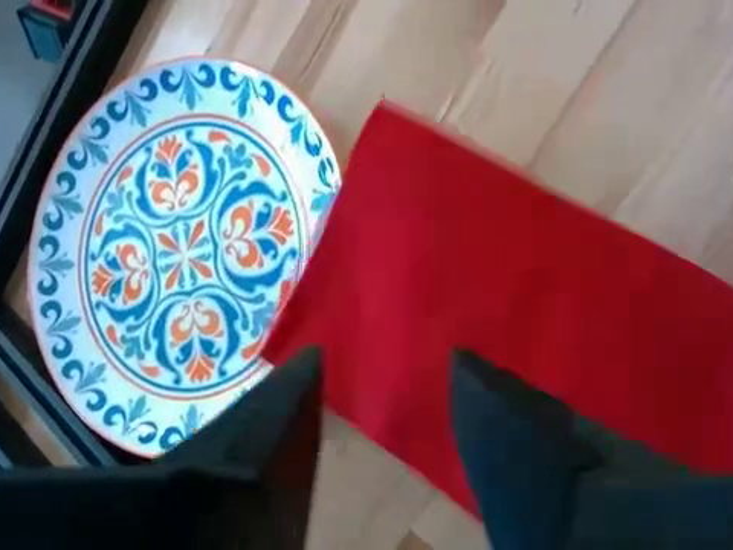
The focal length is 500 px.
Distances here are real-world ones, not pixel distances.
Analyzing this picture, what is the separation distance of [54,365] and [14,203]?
105 mm

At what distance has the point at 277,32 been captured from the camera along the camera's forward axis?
258 mm

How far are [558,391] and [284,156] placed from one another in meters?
0.159

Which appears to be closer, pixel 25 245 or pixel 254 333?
pixel 254 333

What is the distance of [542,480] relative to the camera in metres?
0.067

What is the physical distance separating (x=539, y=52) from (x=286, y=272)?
0.148 m

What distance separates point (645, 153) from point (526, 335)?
86mm

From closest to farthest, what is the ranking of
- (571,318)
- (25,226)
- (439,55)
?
(571,318) → (439,55) → (25,226)

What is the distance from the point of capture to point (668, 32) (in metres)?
0.198

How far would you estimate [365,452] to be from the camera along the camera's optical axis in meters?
0.225

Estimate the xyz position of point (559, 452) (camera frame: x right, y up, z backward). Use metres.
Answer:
(0.024, -0.022, -0.063)

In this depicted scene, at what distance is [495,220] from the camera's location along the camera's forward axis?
0.644ft

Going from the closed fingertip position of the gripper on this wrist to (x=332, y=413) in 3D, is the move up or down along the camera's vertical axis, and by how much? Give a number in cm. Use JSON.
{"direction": "down", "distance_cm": 4.5}

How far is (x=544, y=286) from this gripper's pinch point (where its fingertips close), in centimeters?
10.0

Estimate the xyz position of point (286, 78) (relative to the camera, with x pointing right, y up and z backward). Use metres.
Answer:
(-0.042, 0.101, -0.254)

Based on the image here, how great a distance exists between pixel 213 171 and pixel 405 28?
0.395 feet

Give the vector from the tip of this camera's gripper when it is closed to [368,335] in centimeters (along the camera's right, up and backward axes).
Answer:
(-0.4, -0.5, -9.9)

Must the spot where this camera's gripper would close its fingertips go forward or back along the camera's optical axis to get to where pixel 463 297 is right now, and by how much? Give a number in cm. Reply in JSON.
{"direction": "forward", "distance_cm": 8.6}

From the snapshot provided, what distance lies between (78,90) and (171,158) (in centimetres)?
8.0

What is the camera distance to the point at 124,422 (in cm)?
26.0

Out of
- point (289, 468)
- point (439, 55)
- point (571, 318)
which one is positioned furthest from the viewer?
point (439, 55)

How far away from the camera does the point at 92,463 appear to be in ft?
0.865

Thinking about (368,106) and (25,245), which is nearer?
(368,106)

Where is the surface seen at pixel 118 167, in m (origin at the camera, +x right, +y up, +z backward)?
(-0.146, 0.063, -0.283)

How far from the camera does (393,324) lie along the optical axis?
205 millimetres

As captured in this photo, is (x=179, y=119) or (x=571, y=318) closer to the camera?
(x=571, y=318)

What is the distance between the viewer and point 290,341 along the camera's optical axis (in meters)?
0.226
